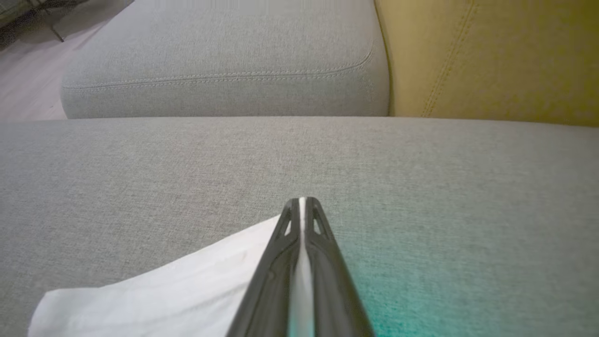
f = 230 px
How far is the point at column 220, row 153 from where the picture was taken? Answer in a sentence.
Relative to the camera, the point at column 220, row 153 sits at a depth of 6.7 inches.
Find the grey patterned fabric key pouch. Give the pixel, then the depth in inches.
I don't see the grey patterned fabric key pouch anywhere in the frame.
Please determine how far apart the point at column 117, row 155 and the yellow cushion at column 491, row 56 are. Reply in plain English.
Straight-line distance, the point at column 117, row 155 to the yellow cushion at column 491, row 56: 13.6 inches.
